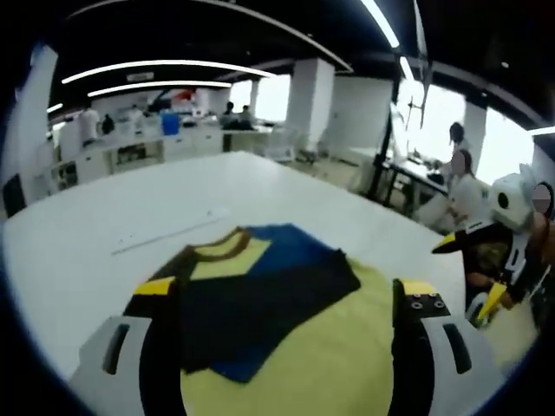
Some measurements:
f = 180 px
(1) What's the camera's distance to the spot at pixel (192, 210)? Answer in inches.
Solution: roughly 17.0 in
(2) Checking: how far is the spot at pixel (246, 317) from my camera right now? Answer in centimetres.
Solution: roughly 20.2 cm
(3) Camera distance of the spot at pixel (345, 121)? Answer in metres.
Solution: roughly 4.212 m
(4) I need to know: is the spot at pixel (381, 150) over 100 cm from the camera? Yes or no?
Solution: no
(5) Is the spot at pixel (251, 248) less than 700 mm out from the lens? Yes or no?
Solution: yes
